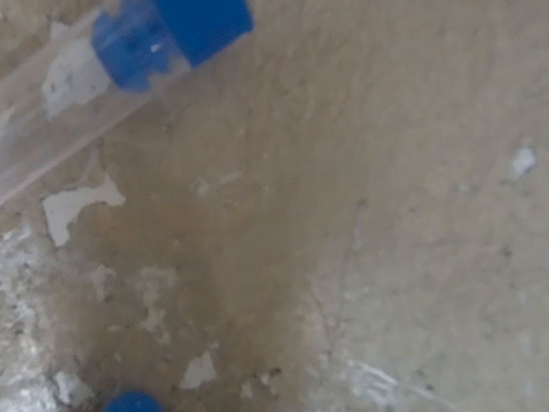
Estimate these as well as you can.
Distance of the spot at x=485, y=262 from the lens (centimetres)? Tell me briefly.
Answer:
Roughly 9.6 centimeters from the viewpoint.
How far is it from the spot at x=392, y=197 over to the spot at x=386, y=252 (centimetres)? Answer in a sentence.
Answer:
The distance is about 1.0 centimeters.
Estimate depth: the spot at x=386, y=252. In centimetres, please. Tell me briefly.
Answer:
Maybe 9.2 centimeters.
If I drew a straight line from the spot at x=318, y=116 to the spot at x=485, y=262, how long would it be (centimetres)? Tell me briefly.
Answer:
Around 3.8 centimeters.
